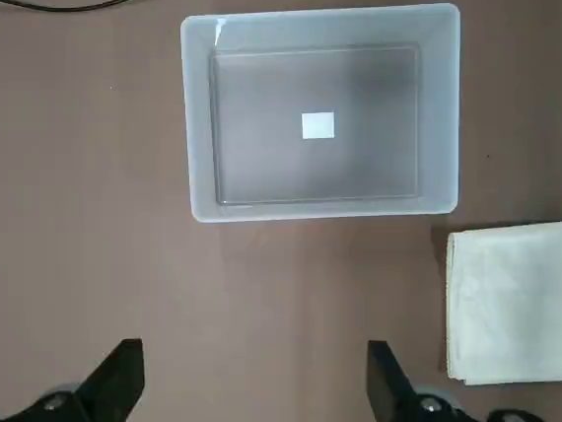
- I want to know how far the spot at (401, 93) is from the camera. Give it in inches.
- Depth: 21.8 in.
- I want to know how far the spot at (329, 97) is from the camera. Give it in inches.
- Depth: 21.9 in.
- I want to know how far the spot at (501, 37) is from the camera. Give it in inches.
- Depth: 21.5 in.
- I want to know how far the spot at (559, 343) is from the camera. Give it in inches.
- Depth: 22.5 in.
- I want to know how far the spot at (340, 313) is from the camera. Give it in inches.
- Depth: 22.9 in.
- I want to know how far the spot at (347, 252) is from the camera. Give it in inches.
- Depth: 22.6 in.
